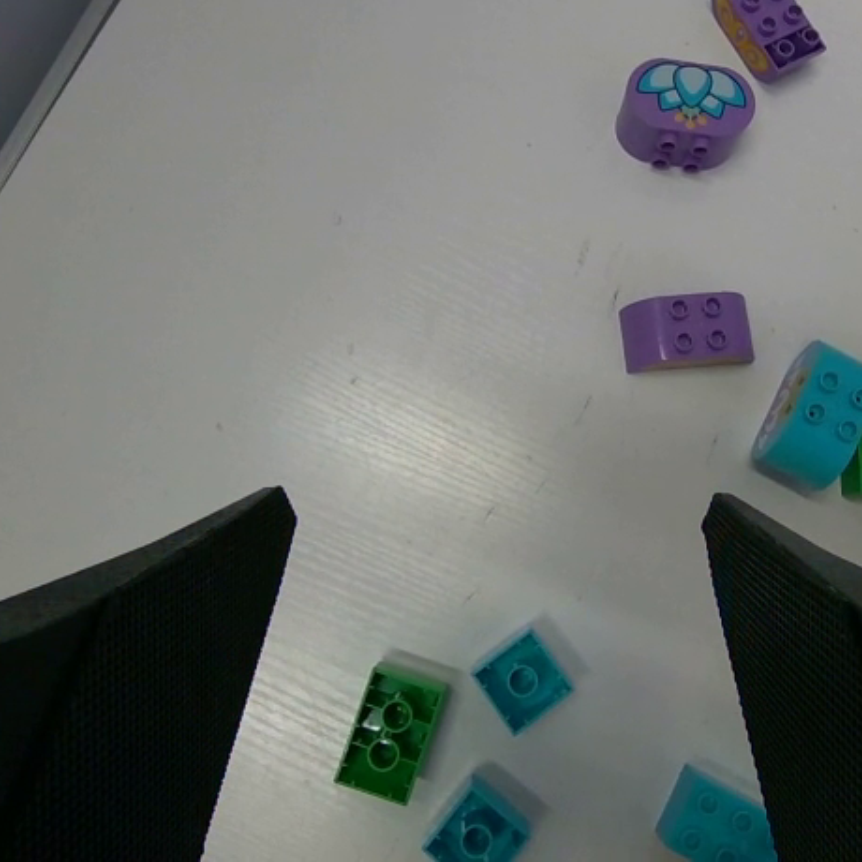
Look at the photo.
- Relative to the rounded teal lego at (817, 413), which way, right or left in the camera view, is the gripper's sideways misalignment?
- left
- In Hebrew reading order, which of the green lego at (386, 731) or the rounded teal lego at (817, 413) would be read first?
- the rounded teal lego
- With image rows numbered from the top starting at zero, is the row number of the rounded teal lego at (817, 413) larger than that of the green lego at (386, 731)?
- no
